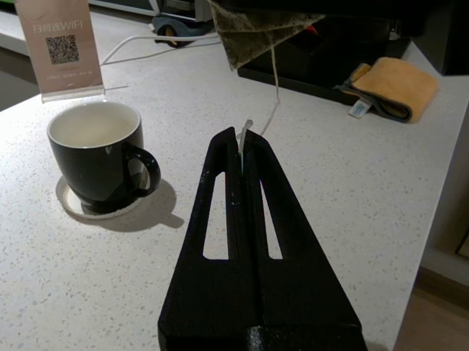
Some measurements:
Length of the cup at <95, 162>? Roughly 0.120 m.
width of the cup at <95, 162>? Roughly 0.084 m.
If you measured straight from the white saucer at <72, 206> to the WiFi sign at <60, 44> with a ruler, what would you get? Roughly 0.288 m.
